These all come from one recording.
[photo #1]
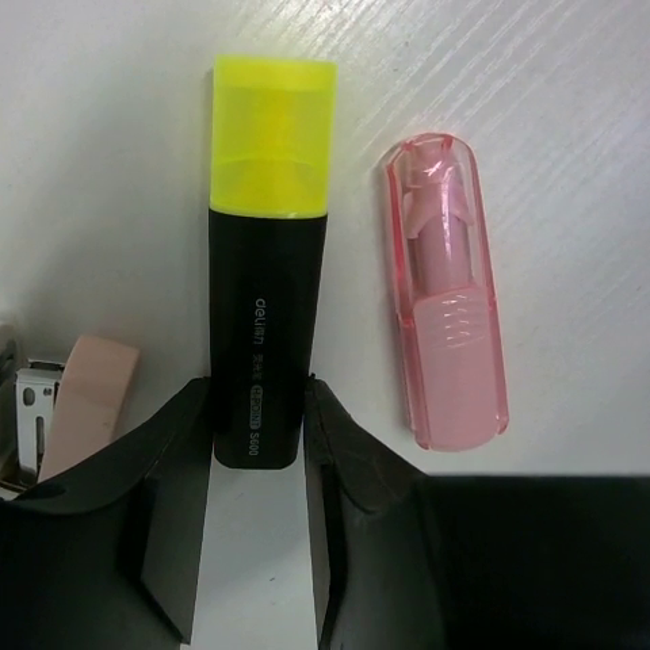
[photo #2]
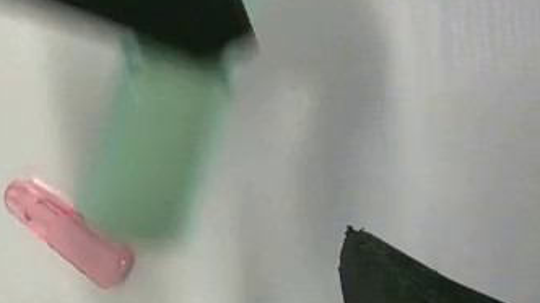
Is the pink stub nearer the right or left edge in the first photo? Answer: right
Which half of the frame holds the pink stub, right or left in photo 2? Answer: left
